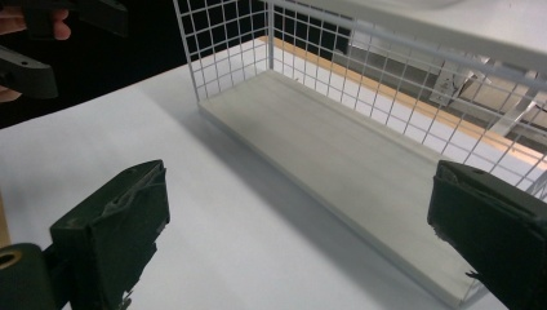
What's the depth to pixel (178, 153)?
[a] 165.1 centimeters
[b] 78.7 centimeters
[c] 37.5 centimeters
[c] 37.5 centimeters

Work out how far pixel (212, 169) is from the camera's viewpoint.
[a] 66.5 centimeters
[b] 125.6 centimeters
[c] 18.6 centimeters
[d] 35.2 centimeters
[d] 35.2 centimeters

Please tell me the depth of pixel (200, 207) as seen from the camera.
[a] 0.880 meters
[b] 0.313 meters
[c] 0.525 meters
[b] 0.313 meters

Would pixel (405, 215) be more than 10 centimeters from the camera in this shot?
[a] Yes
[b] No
[a] Yes

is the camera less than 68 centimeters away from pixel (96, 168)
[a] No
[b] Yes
[b] Yes

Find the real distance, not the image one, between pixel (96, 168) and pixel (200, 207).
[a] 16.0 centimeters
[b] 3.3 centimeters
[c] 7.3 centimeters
[a] 16.0 centimeters

